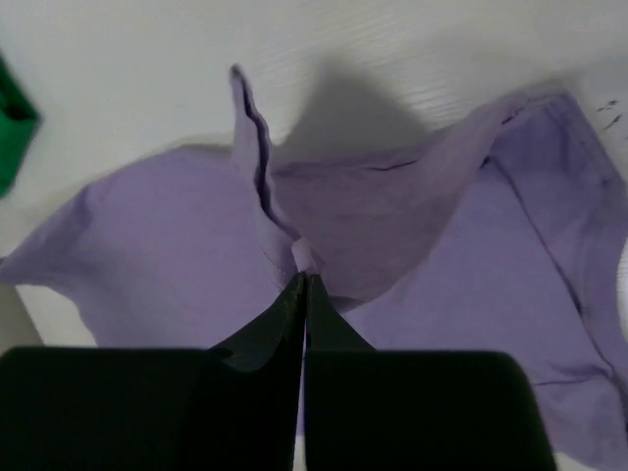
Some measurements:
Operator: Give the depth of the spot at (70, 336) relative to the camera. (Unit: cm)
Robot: 61.1cm
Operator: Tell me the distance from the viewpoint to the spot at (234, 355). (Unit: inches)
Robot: 2.9in
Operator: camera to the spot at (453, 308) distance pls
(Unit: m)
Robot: 0.319m
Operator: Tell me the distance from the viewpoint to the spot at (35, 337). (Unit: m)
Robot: 0.674m
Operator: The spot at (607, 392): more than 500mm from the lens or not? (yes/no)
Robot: No
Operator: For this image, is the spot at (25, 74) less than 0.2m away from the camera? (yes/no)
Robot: No
